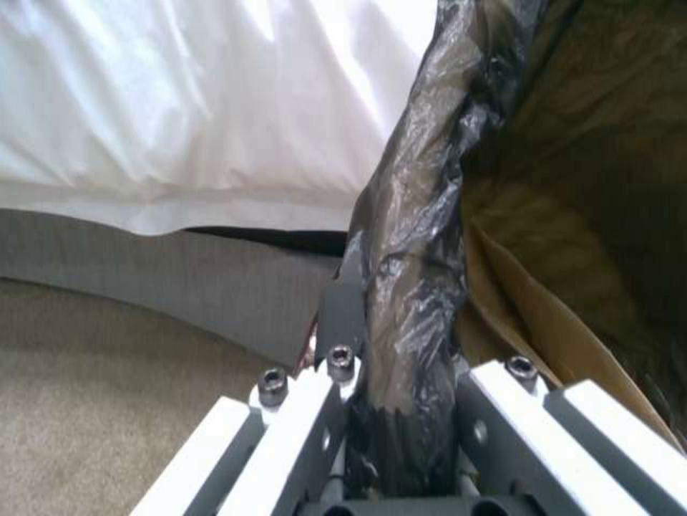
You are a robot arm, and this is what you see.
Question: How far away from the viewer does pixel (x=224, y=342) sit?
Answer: Approx. 59.1cm.

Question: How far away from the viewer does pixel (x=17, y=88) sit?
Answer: Approx. 25.8cm.

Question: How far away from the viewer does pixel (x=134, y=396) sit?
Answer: Approx. 51.0cm.

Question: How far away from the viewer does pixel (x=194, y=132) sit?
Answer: Approx. 27.7cm.

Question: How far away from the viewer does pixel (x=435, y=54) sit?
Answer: Approx. 12.4cm.

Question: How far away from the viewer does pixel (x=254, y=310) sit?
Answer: Approx. 53.6cm.

